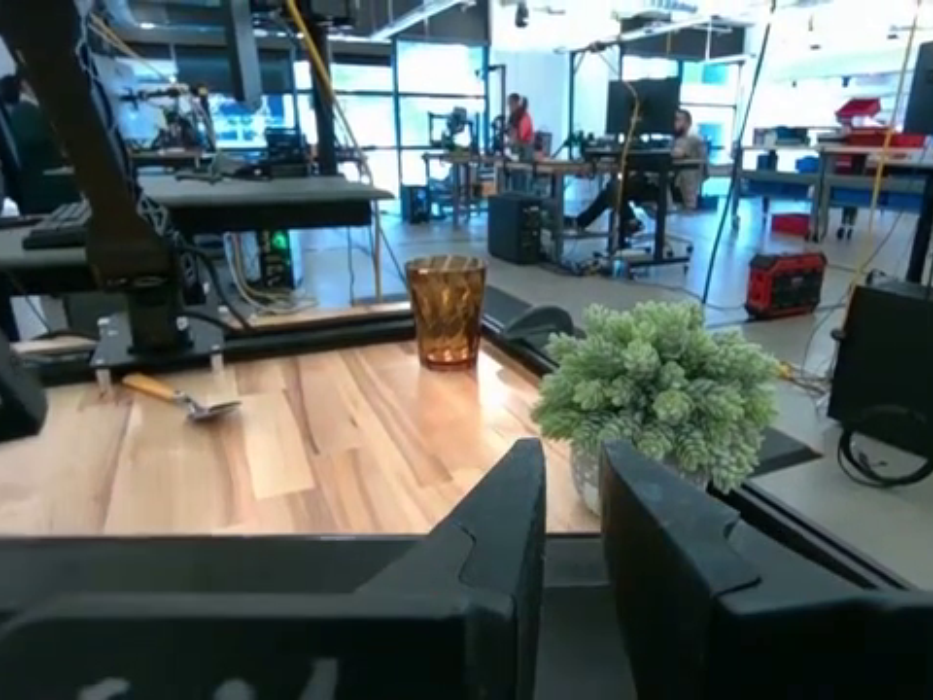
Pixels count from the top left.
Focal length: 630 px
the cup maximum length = 12.5 cm
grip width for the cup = 7.4 cm
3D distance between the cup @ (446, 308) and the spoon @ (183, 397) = 27.1 cm
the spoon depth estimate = 60.4 cm
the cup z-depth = 67.5 cm
